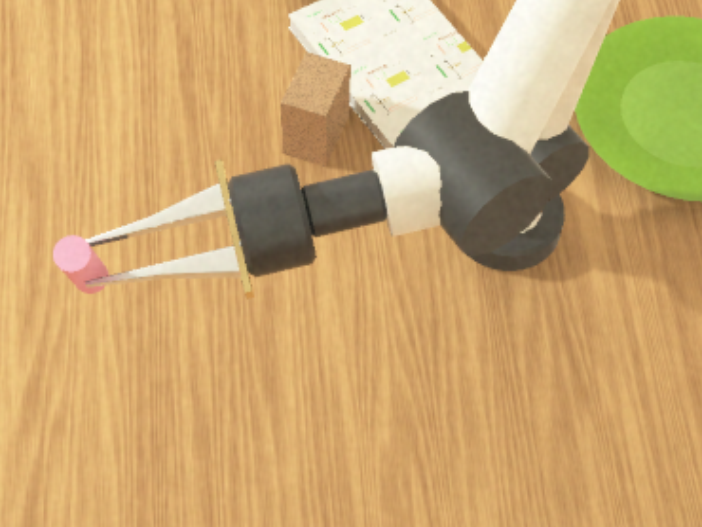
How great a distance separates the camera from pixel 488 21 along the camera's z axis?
165.0 cm

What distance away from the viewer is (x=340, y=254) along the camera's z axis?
58.21 inches

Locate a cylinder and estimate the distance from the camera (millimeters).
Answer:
(78, 262), 1075 millimeters

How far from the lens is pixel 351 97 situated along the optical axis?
157.0 cm

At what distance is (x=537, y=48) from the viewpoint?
1111 millimetres

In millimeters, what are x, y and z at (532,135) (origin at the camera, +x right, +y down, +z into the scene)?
(137, -97, 1113)

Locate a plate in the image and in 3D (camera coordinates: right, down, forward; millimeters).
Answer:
[693,109], at (370, -167, 1585)

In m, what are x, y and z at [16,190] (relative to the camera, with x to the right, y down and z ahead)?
(-0.343, -0.075, 1.511)

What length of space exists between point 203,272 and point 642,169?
1.983 ft

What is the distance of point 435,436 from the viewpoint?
4.505ft

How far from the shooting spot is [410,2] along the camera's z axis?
5.360 feet

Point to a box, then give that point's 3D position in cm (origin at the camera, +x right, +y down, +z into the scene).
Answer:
(315,109), at (-3.5, -15.4, 146.7)

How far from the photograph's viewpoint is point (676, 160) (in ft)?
5.08

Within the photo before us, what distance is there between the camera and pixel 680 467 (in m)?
1.36
